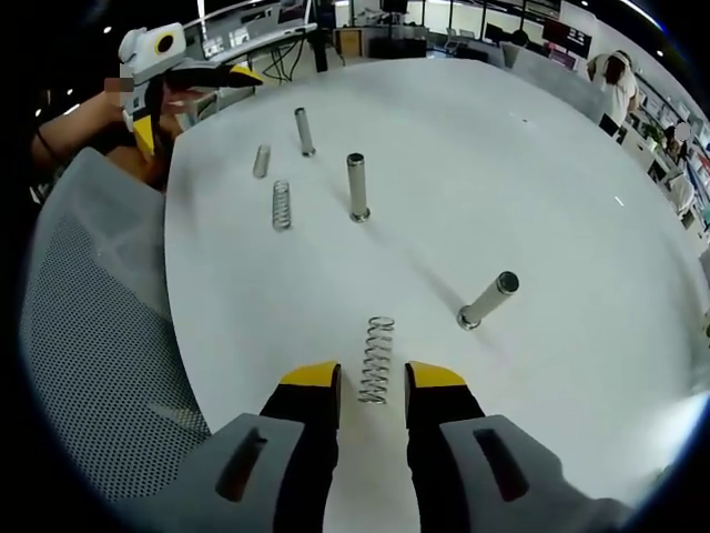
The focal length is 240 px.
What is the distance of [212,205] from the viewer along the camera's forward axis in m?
0.212

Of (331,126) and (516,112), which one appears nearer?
(331,126)

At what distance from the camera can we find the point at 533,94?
0.470 meters

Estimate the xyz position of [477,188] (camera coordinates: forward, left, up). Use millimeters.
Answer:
(205, -112, 74)

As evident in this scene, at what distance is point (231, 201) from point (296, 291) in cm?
13.5

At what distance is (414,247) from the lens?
6.79 inches

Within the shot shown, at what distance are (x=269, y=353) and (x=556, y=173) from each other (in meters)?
0.385

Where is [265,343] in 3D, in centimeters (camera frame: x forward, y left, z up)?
(13.9, 6.5, -5.3)

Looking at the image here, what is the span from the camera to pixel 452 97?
1.145 feet

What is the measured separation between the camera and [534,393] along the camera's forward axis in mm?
109

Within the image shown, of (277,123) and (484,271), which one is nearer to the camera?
(484,271)

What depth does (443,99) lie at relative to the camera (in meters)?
0.338

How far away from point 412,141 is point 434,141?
0.028 meters

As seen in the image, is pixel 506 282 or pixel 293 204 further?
pixel 293 204

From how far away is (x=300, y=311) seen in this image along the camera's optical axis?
0.150 metres

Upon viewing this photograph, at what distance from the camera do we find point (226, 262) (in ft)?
0.567

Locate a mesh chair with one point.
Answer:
(100, 333)

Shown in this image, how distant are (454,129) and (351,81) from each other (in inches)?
11.64
